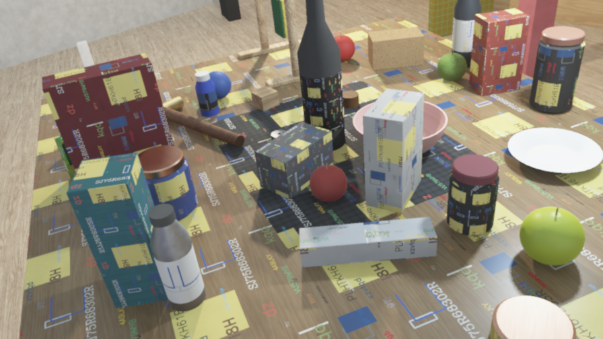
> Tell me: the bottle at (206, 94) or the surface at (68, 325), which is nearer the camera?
I'd say the surface at (68, 325).
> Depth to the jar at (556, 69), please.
95.3 cm from the camera.
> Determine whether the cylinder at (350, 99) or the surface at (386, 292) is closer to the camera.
The surface at (386, 292).
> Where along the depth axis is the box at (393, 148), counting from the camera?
I'd estimate 73.6 cm.
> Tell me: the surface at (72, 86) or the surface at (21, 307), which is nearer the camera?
The surface at (72, 86) is the nearer one.
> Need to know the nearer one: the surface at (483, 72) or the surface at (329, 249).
It looks like the surface at (329, 249) is nearer.
